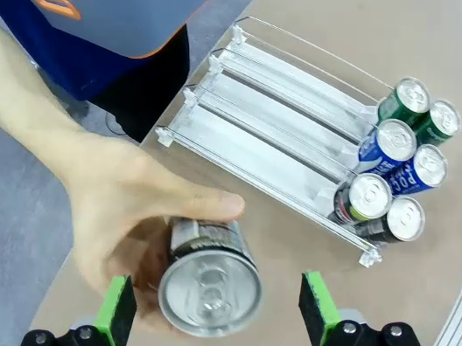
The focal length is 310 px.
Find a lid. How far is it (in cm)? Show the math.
Location: (210, 290)
Endpoints: (158, 293), (262, 293)
Apparent size = 262 - 158 = 104 px
True size ~ 5.8 cm
Distance = focal length * true size / apparent size = 310 * 5.8 / 104 = 17.3 cm
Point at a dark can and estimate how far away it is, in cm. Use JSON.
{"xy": [402, 224], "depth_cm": 31.6}
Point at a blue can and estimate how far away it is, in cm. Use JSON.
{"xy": [388, 146], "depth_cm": 32.2}
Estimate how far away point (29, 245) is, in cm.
137.7
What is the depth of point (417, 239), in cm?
42.5
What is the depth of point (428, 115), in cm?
33.1
